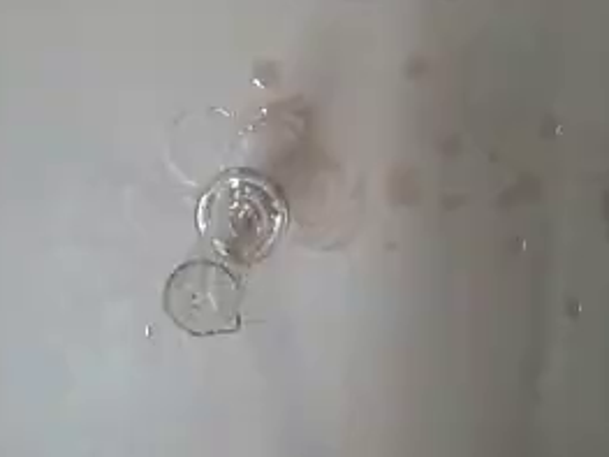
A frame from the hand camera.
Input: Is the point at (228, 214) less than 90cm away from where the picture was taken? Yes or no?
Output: yes
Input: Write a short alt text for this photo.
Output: Blurry view of clear, glass-like round objects on a pale grey surface with scattered droplet-like spots.
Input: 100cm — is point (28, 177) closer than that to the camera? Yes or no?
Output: yes
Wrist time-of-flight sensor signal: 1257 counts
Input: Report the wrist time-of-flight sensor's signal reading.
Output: The wrist time-of-flight sensor's signal reads 1257 counts.
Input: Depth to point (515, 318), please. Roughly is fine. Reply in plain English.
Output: Its depth is about 60cm.
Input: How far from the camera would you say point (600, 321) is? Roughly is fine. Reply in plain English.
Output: Somewhere near 60cm.
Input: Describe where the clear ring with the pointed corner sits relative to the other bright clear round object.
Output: It is just below and slightly to the left of the other clear round object, on a pale surface.
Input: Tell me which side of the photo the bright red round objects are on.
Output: They're clear, not red, and left of centre.
